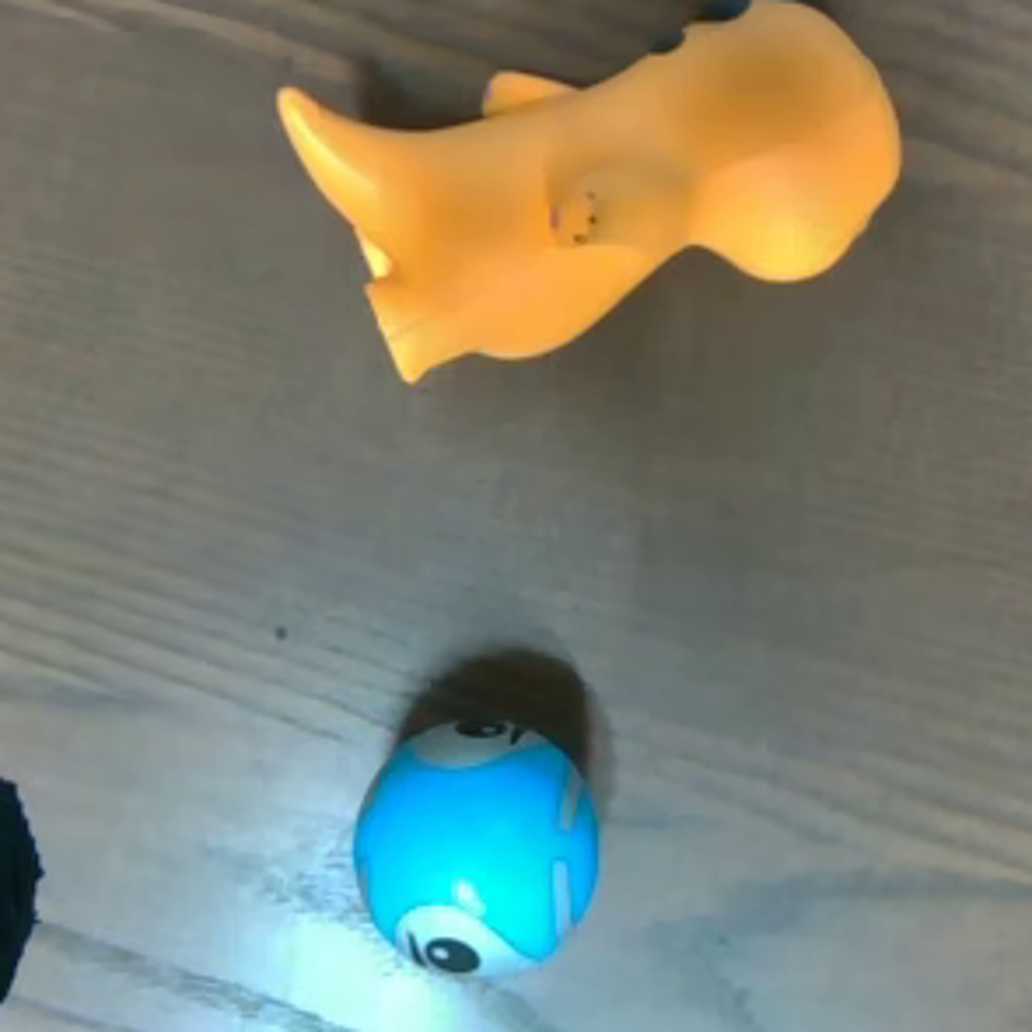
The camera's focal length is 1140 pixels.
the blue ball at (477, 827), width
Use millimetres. 56
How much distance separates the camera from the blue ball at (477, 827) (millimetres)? 252
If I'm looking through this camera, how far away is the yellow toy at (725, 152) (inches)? 10.3
